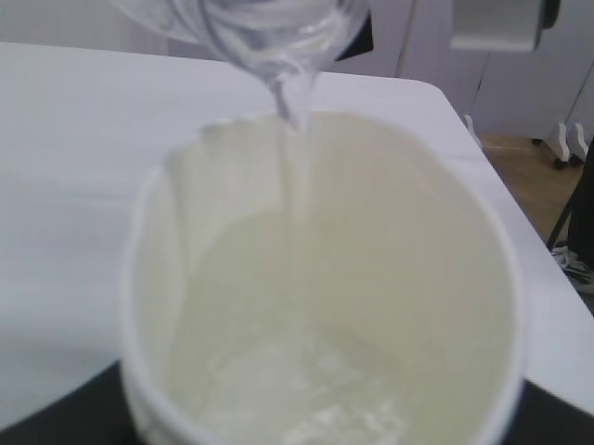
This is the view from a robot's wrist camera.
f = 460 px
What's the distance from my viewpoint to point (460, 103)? 170.1 cm
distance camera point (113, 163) 30.4 cm
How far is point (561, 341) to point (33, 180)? 30.2 cm
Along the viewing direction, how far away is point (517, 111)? 176.8 cm
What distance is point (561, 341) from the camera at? 21.8 cm
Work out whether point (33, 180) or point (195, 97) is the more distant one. Point (195, 97)
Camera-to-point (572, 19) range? 157.3 cm
